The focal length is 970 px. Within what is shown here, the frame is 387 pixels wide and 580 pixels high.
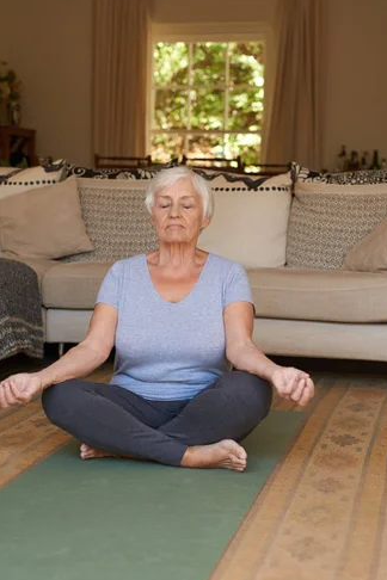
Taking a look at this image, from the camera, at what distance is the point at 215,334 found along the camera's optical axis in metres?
2.63

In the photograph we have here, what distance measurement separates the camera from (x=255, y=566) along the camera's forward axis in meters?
1.87

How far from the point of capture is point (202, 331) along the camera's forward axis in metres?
2.62

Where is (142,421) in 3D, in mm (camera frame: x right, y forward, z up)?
(-137, 2625, -357)

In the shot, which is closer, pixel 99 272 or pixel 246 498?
pixel 246 498

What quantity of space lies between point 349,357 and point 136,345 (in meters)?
1.57

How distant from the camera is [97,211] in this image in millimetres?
4760

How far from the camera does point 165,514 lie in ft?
7.09

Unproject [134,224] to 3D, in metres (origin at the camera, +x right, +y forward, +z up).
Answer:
(-0.29, 4.70, 0.31)

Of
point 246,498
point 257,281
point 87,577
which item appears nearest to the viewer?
point 87,577

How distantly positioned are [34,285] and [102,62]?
5740mm

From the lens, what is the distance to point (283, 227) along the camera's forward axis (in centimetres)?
461

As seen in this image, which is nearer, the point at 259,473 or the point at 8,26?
the point at 259,473

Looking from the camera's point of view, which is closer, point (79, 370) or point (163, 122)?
point (79, 370)

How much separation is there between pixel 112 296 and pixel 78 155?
7140mm

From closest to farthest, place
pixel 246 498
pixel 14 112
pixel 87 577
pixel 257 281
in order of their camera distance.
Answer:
pixel 87 577 → pixel 246 498 → pixel 257 281 → pixel 14 112

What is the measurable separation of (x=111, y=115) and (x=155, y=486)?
736 centimetres

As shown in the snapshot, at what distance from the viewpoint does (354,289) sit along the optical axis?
3.94 metres

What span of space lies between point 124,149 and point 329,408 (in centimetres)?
626

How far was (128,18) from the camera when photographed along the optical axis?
30.5 ft

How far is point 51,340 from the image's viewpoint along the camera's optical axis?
13.9ft

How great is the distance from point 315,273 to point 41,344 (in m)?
1.19

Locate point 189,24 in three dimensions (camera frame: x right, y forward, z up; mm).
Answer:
(-40, 9254, 2527)
